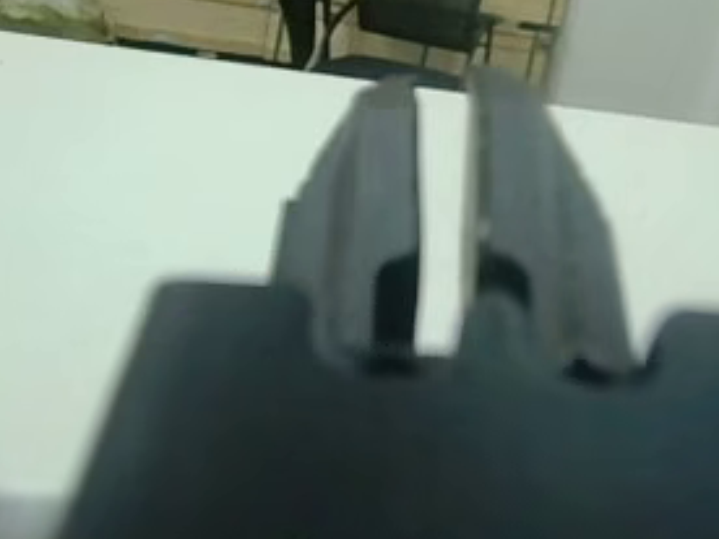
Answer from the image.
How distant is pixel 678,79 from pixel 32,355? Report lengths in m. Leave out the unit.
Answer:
2.733
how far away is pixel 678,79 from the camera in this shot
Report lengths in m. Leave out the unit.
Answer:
2.591
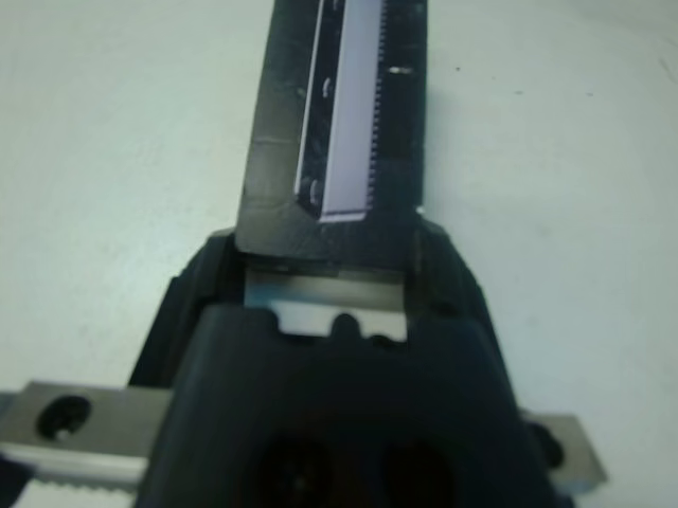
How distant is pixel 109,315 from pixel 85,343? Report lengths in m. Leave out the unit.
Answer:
0.012
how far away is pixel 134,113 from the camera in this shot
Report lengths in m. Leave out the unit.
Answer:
0.156
